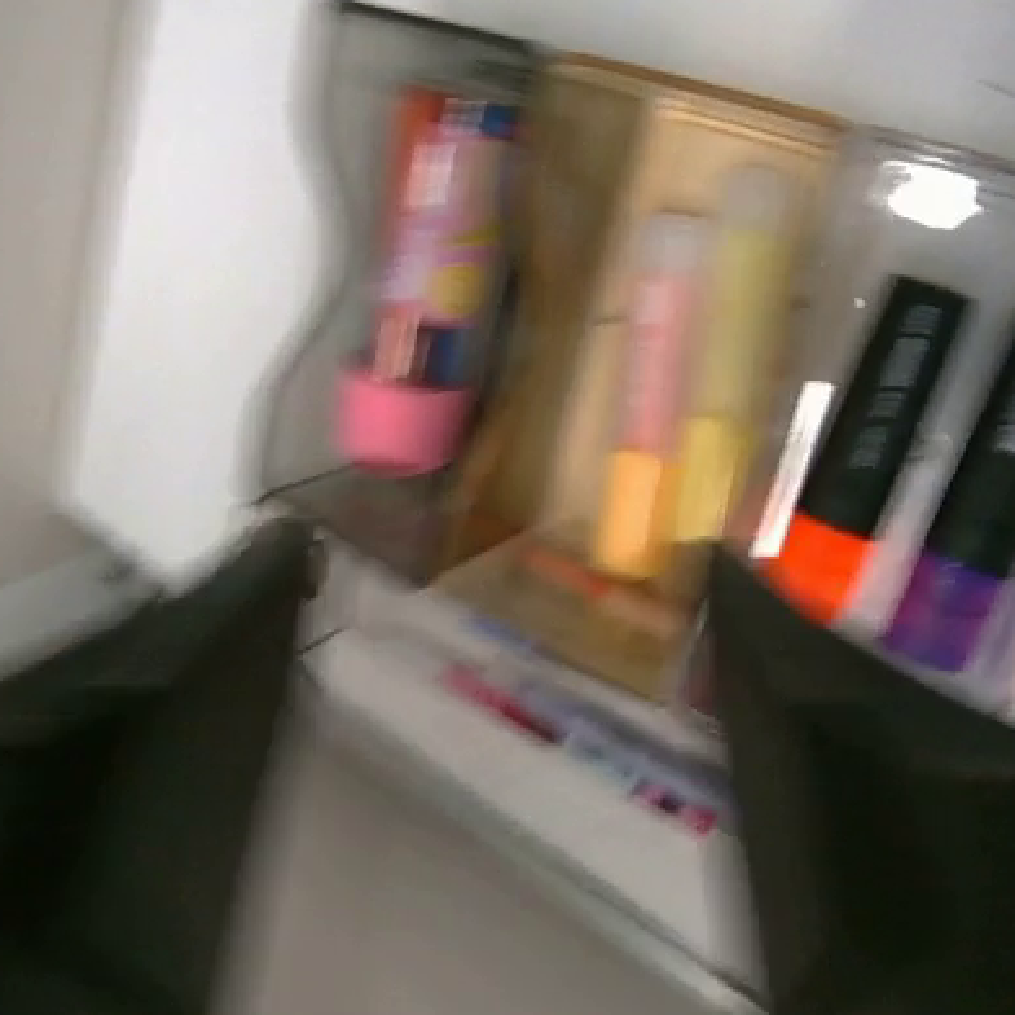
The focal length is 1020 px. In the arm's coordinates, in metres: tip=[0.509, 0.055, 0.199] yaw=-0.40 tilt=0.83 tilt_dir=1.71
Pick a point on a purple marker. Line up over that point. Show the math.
Purple marker: pixel (998, 485)
Going straight down, the gripper lands at: (825, 393)
Error right in the image ≈ 0.052 m
Error up in the image ≈ -0.019 m
Image right, in the arm's axes = (cos(yaw), sin(yaw)) = (cos(-0.40), sin(-0.40)) = (0.921, -0.389)
Image up, in the arm's axes = (-sin(yaw), cos(yaw)) = (0.389, 0.921)
Move = error right × image right + error up × image up = 0.052 × (0.921, -0.389) + (-0.019) × (0.389, 0.921) = (0.041, -0.038) m
Target = tip + move = (0.509, 0.055) + (0.041, -0.038) = (0.550, 0.017) m
Distance to move = √(0.041² + (-0.038)²) = 0.056 m
Lined up before the move (within 0.02 m)? 0.056 ≥ 0.02, so no
